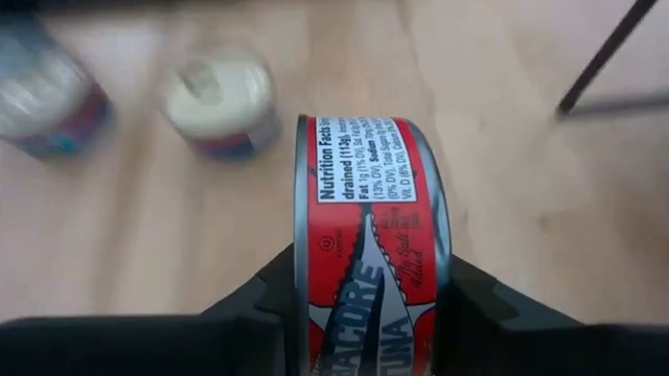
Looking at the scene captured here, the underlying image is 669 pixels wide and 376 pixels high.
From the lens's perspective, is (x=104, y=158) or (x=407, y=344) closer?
(x=407, y=344)

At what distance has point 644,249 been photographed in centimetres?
21.0

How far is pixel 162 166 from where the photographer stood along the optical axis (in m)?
0.27

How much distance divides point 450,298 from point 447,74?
0.27 metres

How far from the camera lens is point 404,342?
73 mm

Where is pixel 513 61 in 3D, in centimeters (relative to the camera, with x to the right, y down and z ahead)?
(15.9, -11.5, 30.0)

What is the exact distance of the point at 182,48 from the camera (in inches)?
13.50

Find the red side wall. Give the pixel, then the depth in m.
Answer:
[368, 282], 0.071 m

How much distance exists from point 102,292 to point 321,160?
8.52 inches

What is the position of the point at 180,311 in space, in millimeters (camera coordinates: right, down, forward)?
(-98, 77, 210)

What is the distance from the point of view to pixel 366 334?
0.235ft

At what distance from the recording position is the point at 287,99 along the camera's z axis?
0.29 meters

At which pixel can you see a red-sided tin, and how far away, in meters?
[365,240], 0.072 meters

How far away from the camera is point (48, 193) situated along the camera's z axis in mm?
263

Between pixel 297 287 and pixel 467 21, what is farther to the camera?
pixel 467 21

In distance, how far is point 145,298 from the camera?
21.6 centimetres

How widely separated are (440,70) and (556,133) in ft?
0.35

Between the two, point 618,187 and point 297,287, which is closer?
point 297,287

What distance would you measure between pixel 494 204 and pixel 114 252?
26.7 cm
